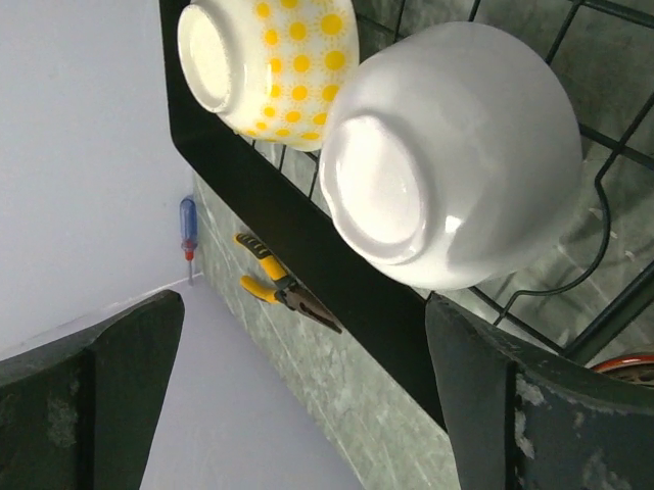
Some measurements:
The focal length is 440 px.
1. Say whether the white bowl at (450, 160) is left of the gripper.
no
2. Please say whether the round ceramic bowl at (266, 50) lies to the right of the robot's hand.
no
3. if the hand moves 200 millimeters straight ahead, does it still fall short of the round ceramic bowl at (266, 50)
no
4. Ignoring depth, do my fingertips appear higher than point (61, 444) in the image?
yes
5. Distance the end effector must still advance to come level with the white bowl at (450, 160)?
31 millimeters
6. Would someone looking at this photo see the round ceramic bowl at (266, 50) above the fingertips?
yes
